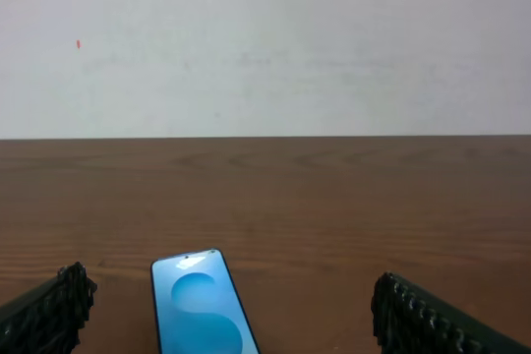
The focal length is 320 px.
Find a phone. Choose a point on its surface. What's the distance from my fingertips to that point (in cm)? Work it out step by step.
Where the fingertips would meet: at (228, 290), depth ≈ 9.5 cm
Phone: at (200, 313), depth ≈ 27.4 cm
Forward = object depth - fingertip depth = 27.4 - 9.5 = 17.9 cm
Right of the fingertips ≈ -2.6 cm
Down from the fingertips ≈ 8.3 cm
Total distance = √(forward² + right² + down²) = √(17.9² + (-2.6)² + 8.3²) = 19.9 cm
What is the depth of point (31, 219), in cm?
38.9
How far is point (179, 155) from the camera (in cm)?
54.4
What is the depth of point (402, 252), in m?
0.35
